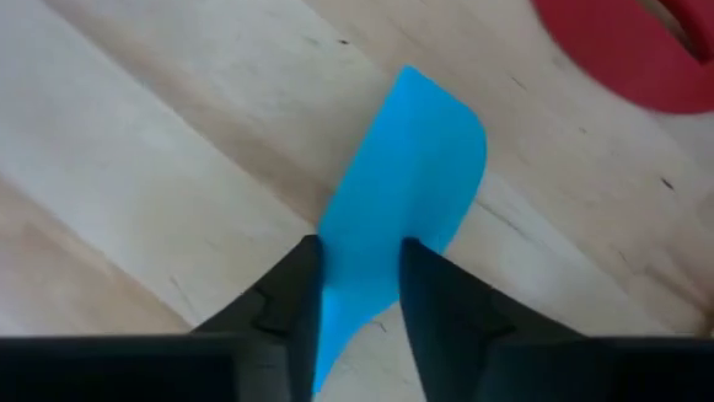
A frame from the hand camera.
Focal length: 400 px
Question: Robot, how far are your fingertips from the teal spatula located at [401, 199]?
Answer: 0.7 in

